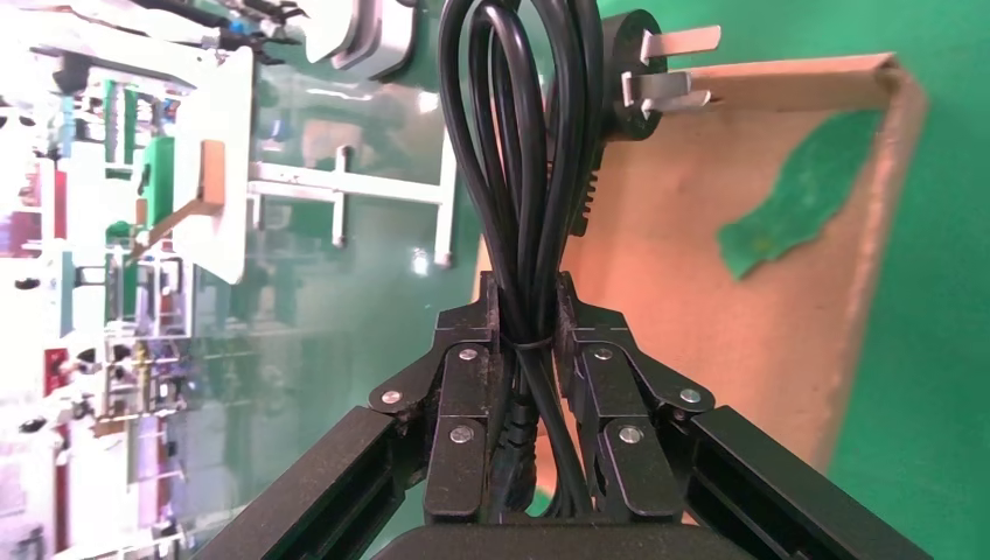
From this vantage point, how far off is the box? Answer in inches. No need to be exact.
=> 11 inches
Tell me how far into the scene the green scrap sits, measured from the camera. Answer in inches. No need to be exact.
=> 10 inches
